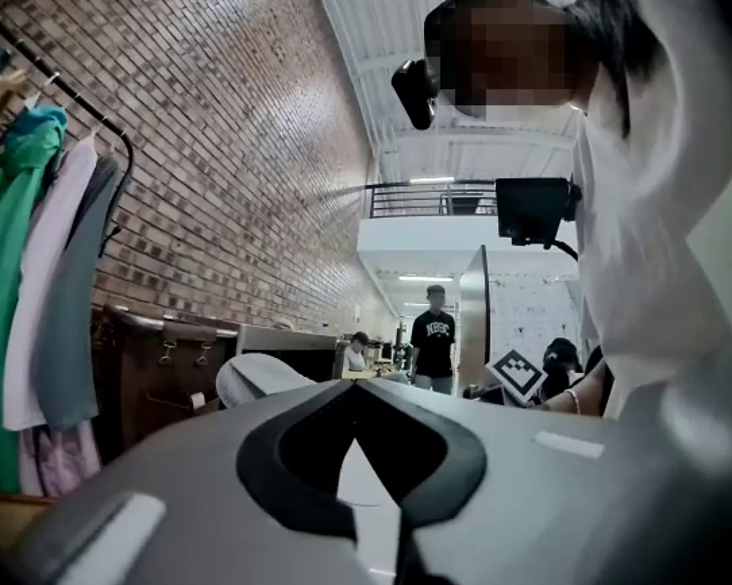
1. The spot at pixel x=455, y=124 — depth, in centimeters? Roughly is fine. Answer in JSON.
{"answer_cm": 361}
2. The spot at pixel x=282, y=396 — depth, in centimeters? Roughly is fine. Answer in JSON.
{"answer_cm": 8}
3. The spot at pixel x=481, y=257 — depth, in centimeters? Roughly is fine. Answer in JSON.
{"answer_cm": 139}
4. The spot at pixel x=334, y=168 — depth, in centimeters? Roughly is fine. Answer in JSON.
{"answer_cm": 223}
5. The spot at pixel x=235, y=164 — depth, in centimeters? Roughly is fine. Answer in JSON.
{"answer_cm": 89}
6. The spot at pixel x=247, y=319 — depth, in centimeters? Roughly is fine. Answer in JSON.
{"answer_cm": 112}
